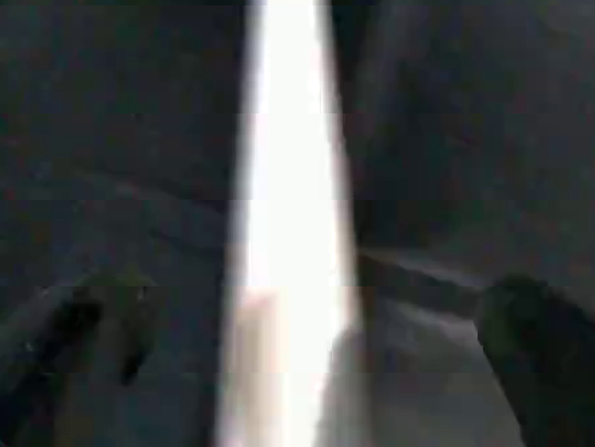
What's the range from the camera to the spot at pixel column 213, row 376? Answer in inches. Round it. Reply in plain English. In this image, the depth of the spot at pixel column 213, row 376 is roughly 7 inches.
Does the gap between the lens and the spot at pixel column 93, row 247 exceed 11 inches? nope
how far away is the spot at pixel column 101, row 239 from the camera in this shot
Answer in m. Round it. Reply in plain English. From the lens, the spot at pixel column 101, row 239 is about 0.20 meters away.
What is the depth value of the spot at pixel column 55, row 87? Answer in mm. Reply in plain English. The spot at pixel column 55, row 87 has a depth from the camera of 249 millimeters.
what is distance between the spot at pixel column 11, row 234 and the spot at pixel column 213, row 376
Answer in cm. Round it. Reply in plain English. The straight-line distance between the spot at pixel column 11, row 234 and the spot at pixel column 213, row 376 is 10 centimeters.
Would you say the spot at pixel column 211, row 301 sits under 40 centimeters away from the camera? yep
